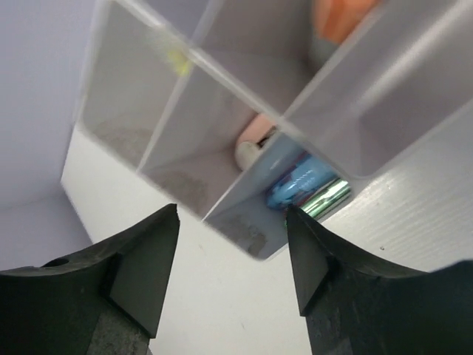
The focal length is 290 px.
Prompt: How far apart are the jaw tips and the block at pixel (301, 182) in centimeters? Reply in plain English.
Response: I'd put it at 8.3 cm.

